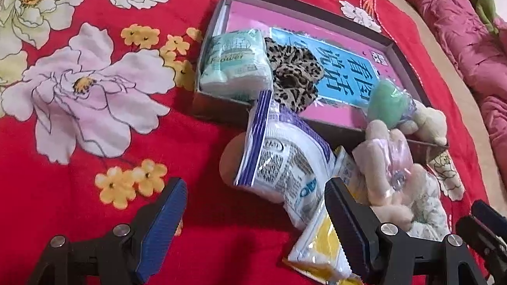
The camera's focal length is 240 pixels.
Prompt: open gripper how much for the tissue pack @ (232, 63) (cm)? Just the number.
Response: 5.7

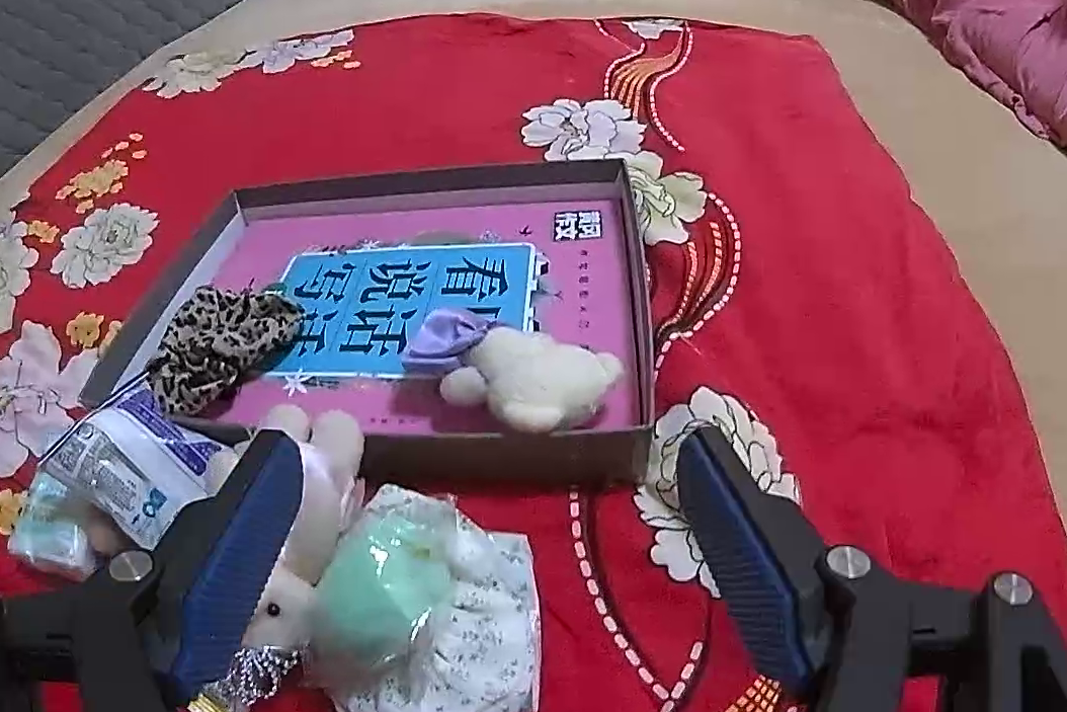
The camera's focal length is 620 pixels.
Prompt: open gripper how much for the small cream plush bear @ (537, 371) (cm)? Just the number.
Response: 6.5

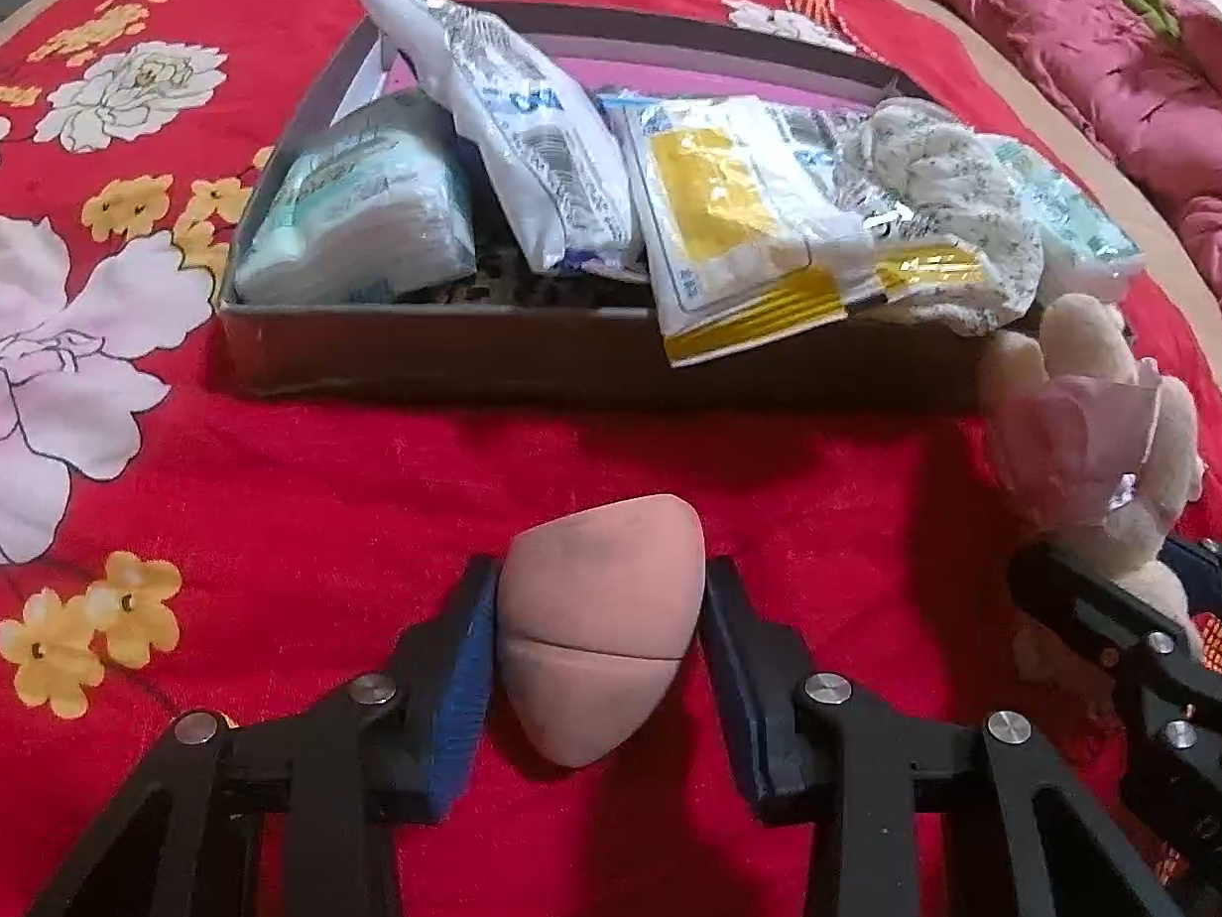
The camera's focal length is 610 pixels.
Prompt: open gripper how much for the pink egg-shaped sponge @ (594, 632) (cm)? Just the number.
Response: 3.4

